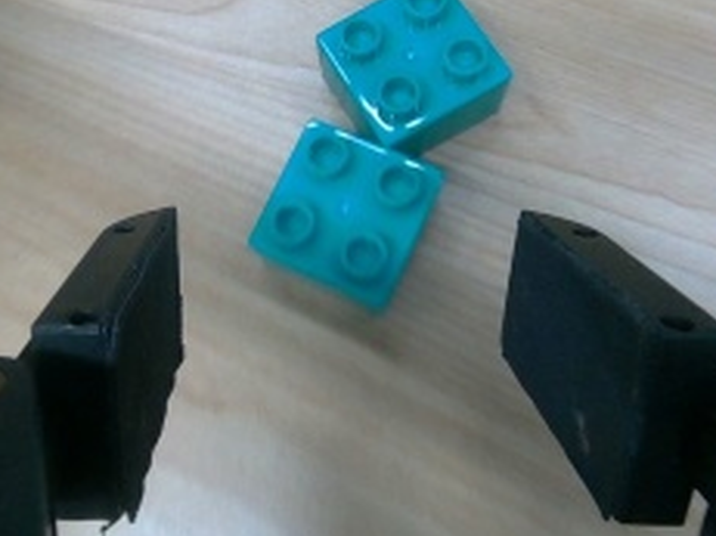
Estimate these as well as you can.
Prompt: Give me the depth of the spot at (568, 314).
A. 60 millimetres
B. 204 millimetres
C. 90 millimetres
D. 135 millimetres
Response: C.

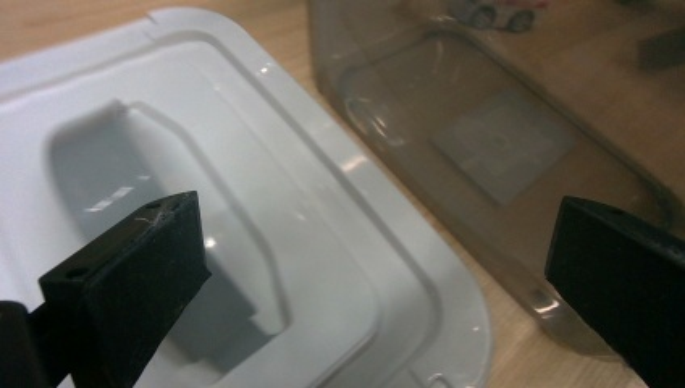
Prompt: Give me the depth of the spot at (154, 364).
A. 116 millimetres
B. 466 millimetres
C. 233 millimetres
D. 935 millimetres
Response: A.

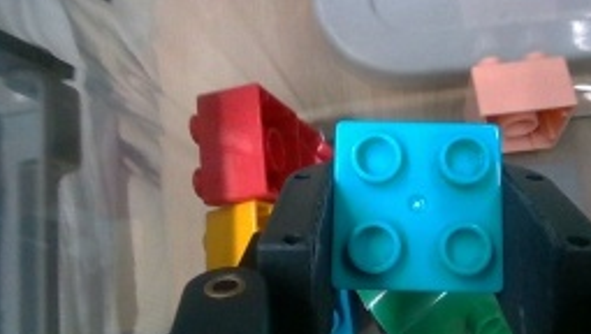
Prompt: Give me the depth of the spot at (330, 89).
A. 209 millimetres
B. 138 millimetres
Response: A.

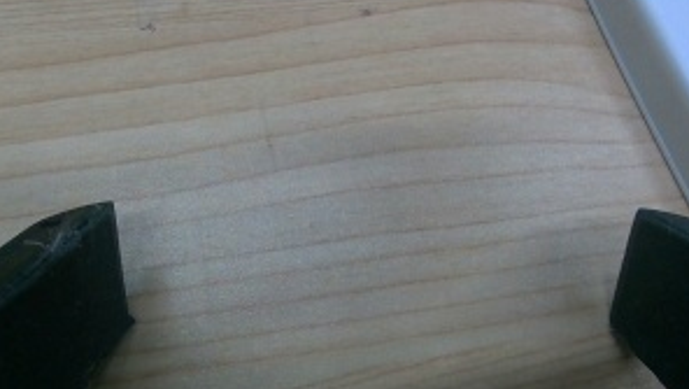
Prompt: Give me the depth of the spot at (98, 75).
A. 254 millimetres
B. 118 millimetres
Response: B.

